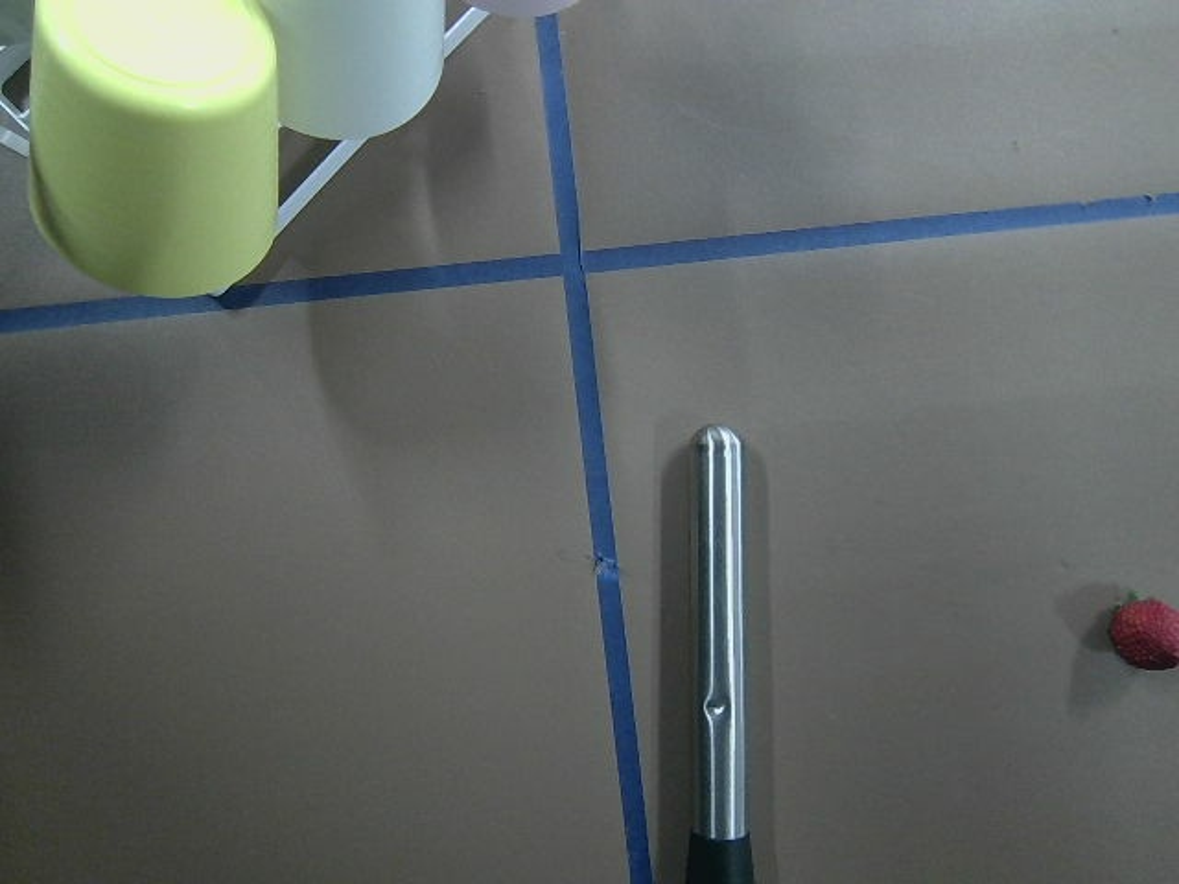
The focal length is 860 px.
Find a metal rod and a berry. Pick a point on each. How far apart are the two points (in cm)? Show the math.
Metal rod: at (719, 551), depth ≈ 35.9 cm
Berry: at (1144, 627), depth ≈ 36.4 cm
Gap across the image ≈ 18.6 cm
Depth gap = 36.4 − 35.9 = 0.5 cm
Distance = √(gap across the image² + depth gap²) = √(18.6² + 0.5²) = 18.6 cm
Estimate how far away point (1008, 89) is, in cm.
38.4
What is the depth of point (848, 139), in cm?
38.1
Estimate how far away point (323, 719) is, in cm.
37.2
